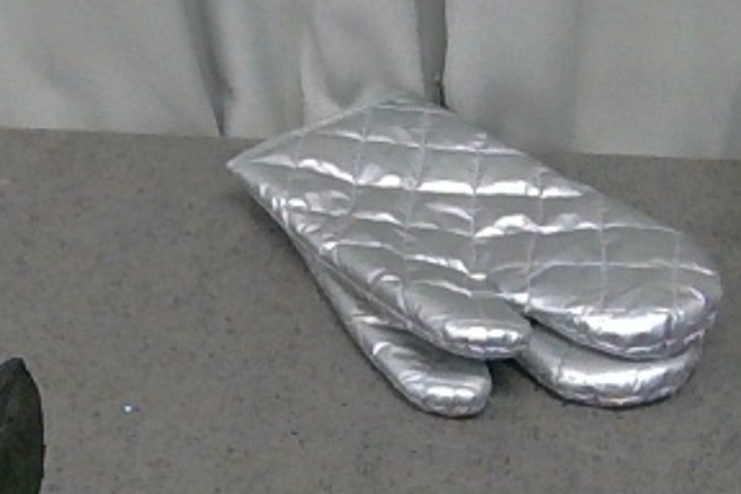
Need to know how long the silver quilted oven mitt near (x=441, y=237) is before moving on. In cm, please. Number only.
27.9

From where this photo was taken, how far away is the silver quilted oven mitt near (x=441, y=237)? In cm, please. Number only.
56.0

